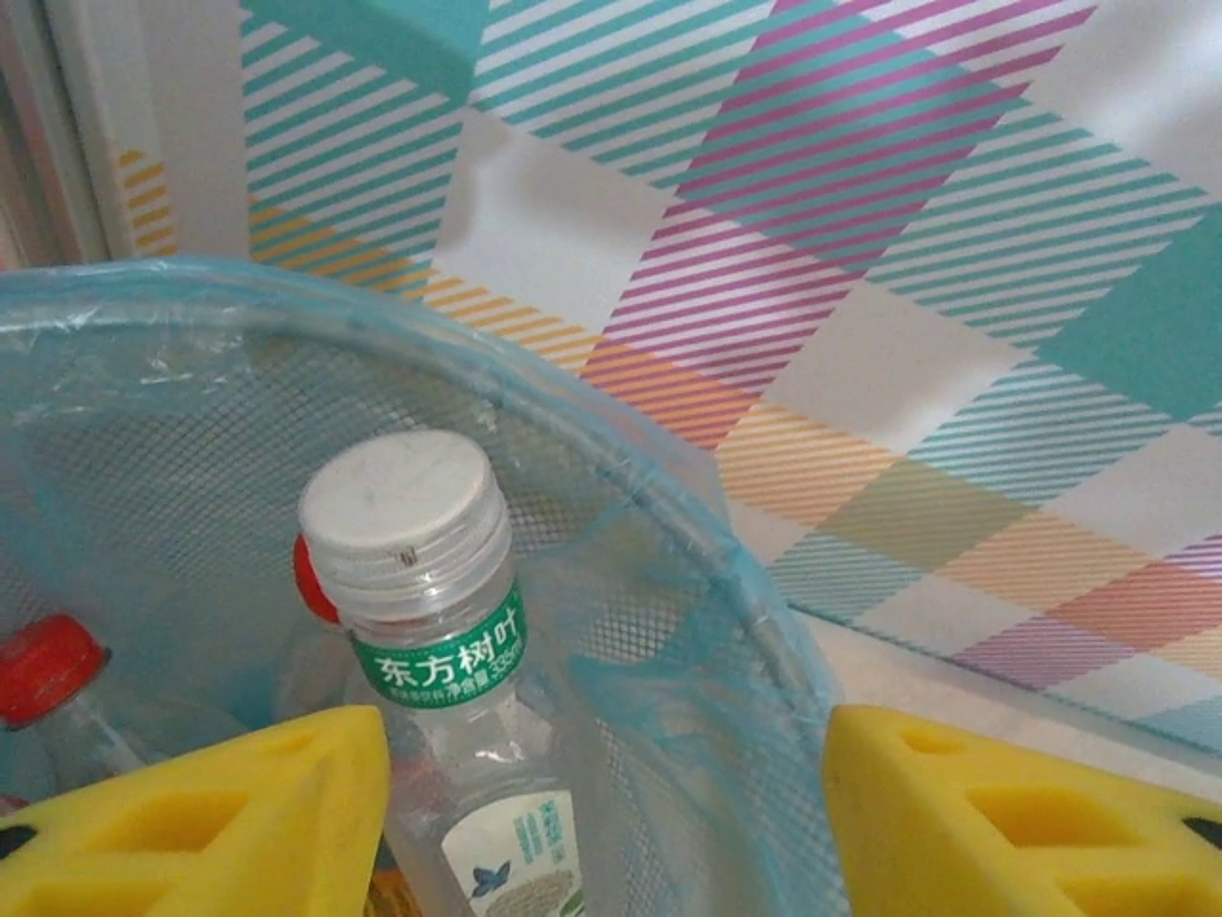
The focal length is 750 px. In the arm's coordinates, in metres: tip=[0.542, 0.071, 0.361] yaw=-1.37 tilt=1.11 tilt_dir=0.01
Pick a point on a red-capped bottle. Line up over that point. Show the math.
Red-capped bottle: pixel (42, 669)
Going straight down, the gripper lands at: (449, 857)
Offset right in the image ≈ -0.110 m
Offset up in the image ≈ 0.050 m
Image right, in the arm's axes = (cos(yaw), sin(yaw)) = (cos(-1.37), sin(-1.37)) = (0.199, -0.980)
Image up, in the arm's axes = (-sin(yaw), cos(yaw)) = (0.980, 0.199)
Move = offset right × image right + offset up × image up = -0.110 × (0.199, -0.980) + 0.050 × (0.980, 0.199) = (0.027, 0.118) m
New position = tip + move = (0.542, 0.071) + (0.027, 0.118) = (0.569, 0.189) m
Distance to move = √(0.027² + 0.118²) = 0.121 m
Lined up to begin with (within 0.02 m)? 0.121 ≥ 0.02, so no
